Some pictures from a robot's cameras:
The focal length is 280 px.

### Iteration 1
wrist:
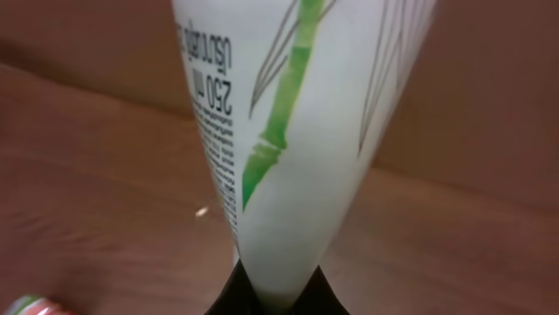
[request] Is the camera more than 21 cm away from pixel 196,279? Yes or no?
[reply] Yes

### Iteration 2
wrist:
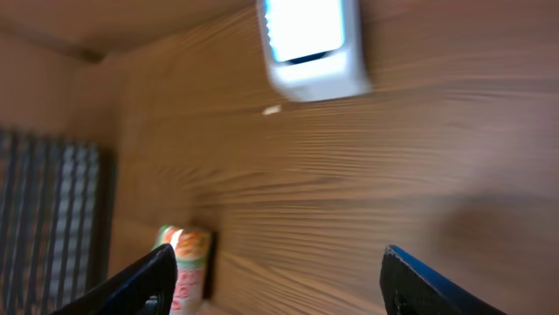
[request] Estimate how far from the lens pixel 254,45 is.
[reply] About 42.1 cm from the camera.
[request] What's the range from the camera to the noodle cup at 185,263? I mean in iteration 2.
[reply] The camera is 38.2 cm from the noodle cup at 185,263.
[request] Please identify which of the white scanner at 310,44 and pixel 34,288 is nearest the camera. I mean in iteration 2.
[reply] Pretty sure it's the white scanner at 310,44.
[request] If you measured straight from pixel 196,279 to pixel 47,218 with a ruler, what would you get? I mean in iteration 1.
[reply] About 26.3 cm apart.
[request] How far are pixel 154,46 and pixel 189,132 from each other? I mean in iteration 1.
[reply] The distance is about 15.9 cm.
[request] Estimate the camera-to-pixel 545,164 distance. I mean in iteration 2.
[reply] Close to 22.4 cm.
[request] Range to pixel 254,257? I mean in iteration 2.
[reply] Approximately 37.8 cm.
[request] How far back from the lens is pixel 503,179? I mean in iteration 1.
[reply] Roughly 44.4 cm from the viewpoint.
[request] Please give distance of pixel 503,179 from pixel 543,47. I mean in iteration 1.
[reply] About 23.8 cm, straight-line.
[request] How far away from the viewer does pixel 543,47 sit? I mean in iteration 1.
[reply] 28.0 cm from the camera.
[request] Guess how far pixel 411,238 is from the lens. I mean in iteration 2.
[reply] Maybe 27.3 cm.
